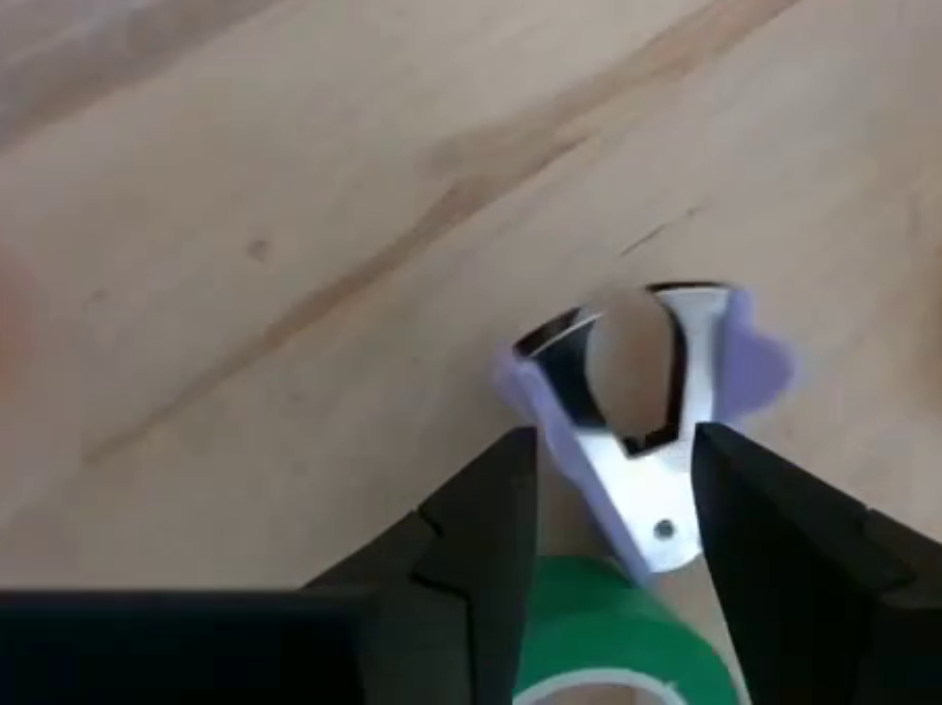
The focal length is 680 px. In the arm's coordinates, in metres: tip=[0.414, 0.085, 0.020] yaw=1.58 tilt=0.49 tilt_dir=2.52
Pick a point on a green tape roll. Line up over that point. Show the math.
Green tape roll: at (602, 639)
Spot straight below the gripper: (607, 447)
Gap right in the image ≈ -0.002 m
Gap up in the image ≈ -0.030 m
Image right, in the arm's axes = (cos(yaw), sin(yaw)) = (cos(1.58), sin(1.58)) = (-0.009, 1.000)
Image up, in the arm's axes = (-sin(yaw), cos(yaw)) = (-1.000, -0.009)
Move = gap right * image right + gap up * image up = -0.002 * (-0.009, 1.000) + (-0.030) * (-1.000, -0.009) = (0.030, -0.002) m
New position = tip + move = (0.414, 0.085) + (0.030, -0.002) = (0.444, 0.083) m
Distance to move = sqrt(0.030^2 + (-0.002)^2) = 0.030 m
Lined up to begin with (within 0.02 m)? 0.030 >= 0.02, so no
